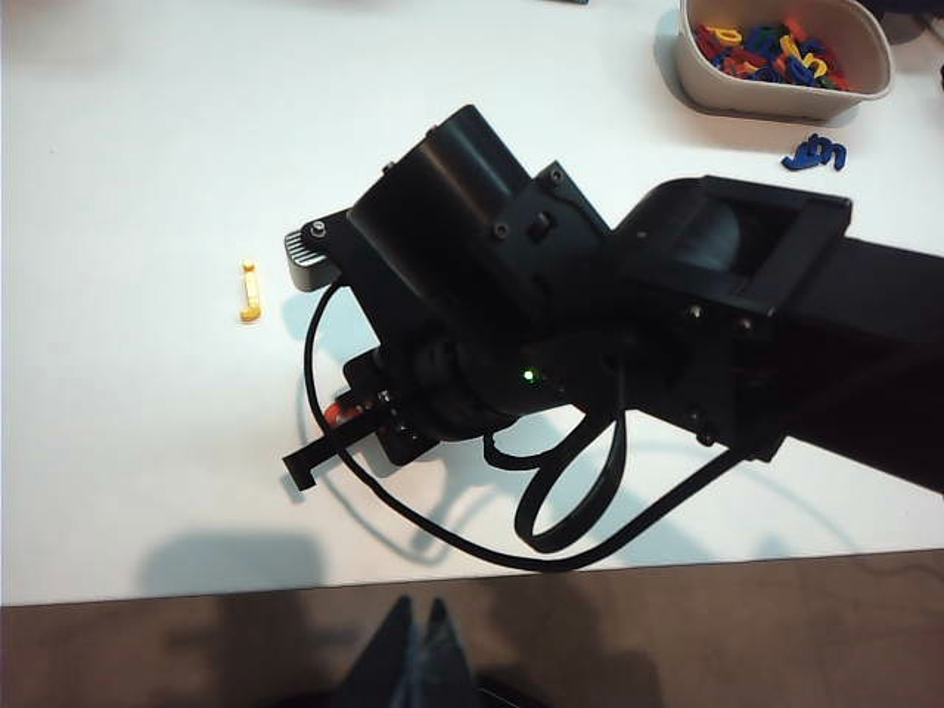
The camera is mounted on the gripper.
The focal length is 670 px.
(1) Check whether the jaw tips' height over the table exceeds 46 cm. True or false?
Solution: False.
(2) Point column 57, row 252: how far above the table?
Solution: ~0.0 cm.
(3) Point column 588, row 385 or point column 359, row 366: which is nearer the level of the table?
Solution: Point column 359, row 366.
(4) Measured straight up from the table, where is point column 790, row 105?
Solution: ~2.2 cm.
